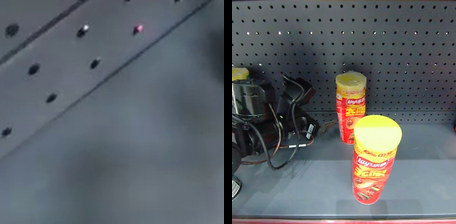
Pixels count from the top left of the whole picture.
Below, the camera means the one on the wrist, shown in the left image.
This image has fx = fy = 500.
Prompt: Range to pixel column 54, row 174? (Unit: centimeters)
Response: 21.7 cm

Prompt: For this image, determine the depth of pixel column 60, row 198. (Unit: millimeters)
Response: 212 mm

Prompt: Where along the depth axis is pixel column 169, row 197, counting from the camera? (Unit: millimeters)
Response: 207 mm

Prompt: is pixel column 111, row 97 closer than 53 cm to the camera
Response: Yes

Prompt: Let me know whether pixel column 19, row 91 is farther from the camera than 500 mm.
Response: No

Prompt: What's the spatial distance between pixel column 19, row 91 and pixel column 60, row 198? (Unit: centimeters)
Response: 4.9 cm

